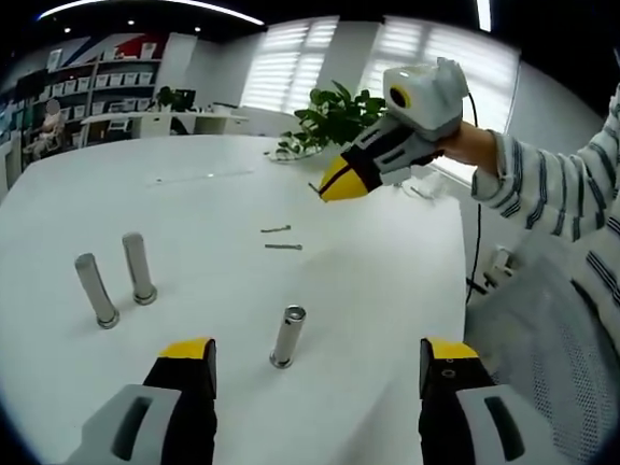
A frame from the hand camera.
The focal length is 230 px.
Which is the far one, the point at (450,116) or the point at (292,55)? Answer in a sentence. The point at (292,55), it's more distant.
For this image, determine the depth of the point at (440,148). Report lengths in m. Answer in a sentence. The camera is 0.20m from the point at (440,148).
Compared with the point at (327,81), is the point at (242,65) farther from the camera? Yes
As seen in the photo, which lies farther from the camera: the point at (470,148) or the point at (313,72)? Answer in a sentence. I'd go with the point at (313,72).
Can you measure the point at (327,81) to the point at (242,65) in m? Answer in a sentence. My estimate is 2.27m.
